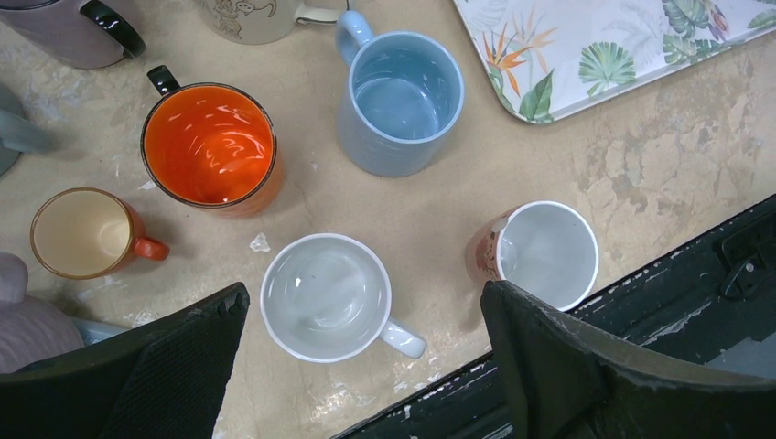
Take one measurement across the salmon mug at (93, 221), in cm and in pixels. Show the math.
Real size ≈ 6.3 cm
Opposite edges: (84, 188), (107, 274)
Size in the image = sqrt((107 - 84)^2 + (274 - 188)^2) = 89 px
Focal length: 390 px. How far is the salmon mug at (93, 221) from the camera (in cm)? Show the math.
Distance from the camera = focal length * real size / size in the image = 390 * 6.3 / 89 = 27.6 cm
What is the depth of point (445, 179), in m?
0.382
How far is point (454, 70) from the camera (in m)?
0.306
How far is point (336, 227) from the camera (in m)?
0.359
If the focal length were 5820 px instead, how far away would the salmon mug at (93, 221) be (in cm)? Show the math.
Distance from the camera = focal length * real size / size in the image = 5820 * 6.3 / 89 = 412.0 cm
